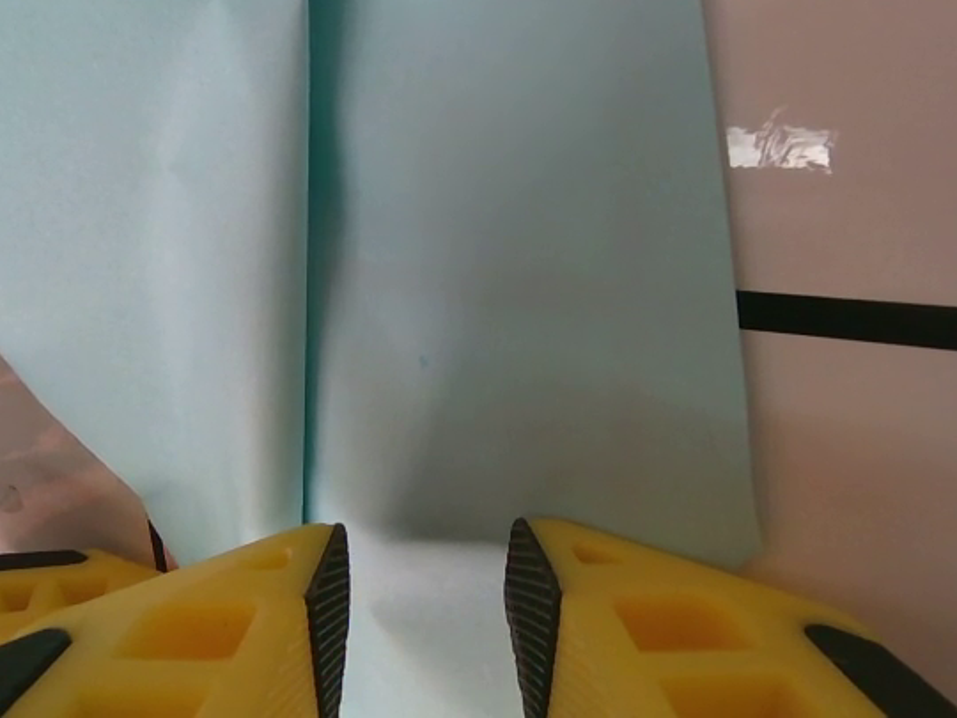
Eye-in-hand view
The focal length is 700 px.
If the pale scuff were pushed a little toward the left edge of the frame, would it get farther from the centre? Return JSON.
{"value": "no"}
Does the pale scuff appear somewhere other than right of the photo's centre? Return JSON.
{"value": "no"}
